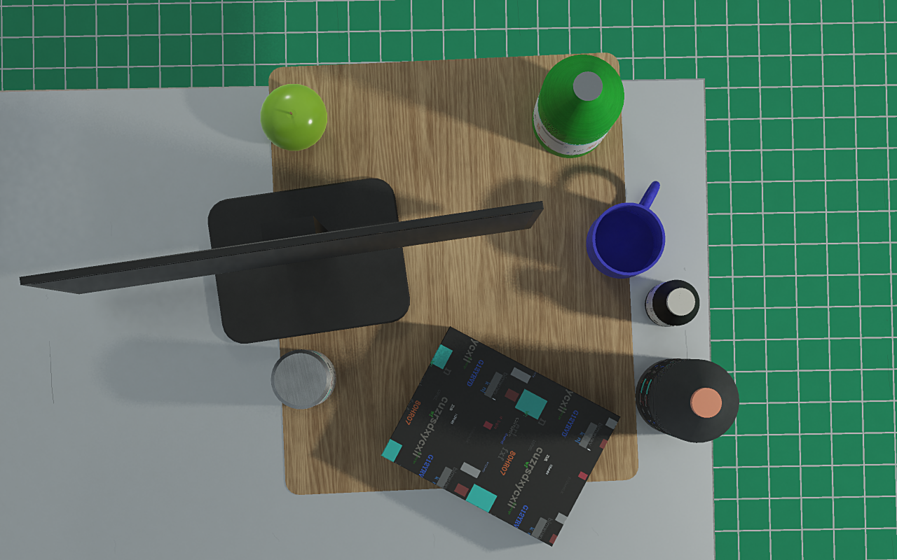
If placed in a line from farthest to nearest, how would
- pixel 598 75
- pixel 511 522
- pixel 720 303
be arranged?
pixel 720 303 > pixel 511 522 > pixel 598 75

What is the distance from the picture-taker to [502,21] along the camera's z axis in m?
3.134

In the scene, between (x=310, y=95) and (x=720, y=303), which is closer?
(x=310, y=95)

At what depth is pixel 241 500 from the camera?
2.377m

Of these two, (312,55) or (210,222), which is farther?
(312,55)

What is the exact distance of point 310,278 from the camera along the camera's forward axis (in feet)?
7.791

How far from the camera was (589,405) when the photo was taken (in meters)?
2.320

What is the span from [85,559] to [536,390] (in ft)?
1.837

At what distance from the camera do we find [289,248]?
202.8 centimetres

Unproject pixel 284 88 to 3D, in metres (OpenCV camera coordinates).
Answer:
(-0.187, -0.219, 2.336)

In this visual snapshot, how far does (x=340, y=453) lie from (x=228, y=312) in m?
0.210

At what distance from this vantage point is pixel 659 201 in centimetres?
238.9

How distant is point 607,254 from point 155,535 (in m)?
0.617

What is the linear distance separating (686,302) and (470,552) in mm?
399

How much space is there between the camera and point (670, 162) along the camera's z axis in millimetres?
2391

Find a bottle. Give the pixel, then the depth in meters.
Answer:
[687,399], 2.097 meters

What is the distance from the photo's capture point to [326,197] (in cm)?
237.8

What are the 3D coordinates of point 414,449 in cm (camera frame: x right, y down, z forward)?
(-3.8, 19.2, 231.8)
